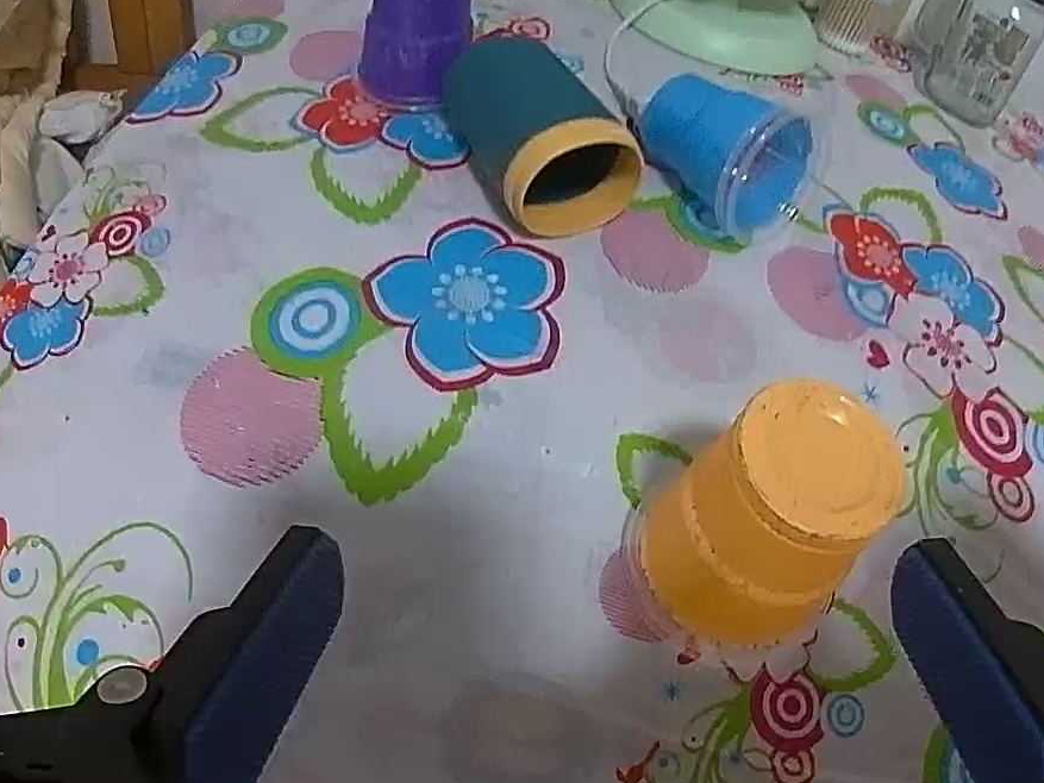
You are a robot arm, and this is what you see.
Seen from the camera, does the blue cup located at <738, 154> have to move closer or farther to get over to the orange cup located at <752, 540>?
Closer.
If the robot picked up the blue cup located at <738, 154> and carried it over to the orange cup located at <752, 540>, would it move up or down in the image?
Down.
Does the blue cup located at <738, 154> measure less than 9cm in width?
Yep.
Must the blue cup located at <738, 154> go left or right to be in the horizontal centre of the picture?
Left.
